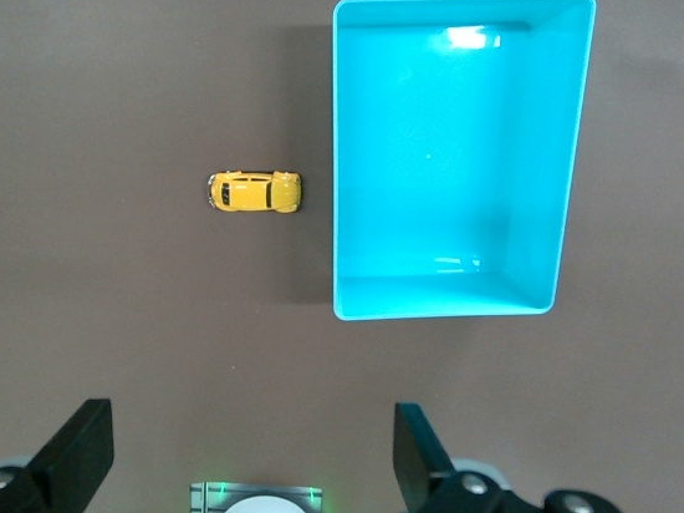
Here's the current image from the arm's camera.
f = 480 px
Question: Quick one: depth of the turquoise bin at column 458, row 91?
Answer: Approximately 21.8 inches.

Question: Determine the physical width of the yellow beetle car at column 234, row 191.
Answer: Approximately 1.8 inches.

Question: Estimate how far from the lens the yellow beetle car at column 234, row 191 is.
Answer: Approximately 21.9 inches.

